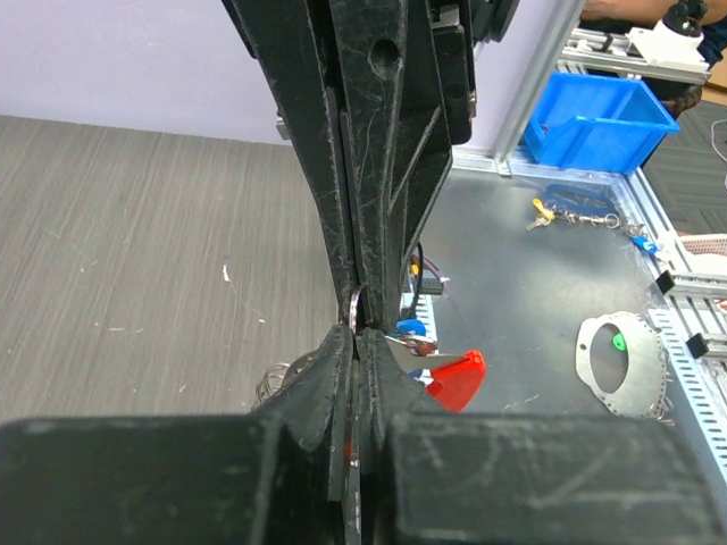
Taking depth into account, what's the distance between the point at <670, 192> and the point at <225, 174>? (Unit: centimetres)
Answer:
Somewhere around 238.1 centimetres.
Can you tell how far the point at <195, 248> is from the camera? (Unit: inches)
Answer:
It's 26.6 inches away.
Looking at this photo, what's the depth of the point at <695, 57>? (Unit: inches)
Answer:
About 48.6 inches from the camera.
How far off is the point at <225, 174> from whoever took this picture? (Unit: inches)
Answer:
30.6 inches or so.
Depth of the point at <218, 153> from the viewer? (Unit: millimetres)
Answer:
Looks like 806 millimetres.
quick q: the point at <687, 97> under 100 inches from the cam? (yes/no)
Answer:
Yes
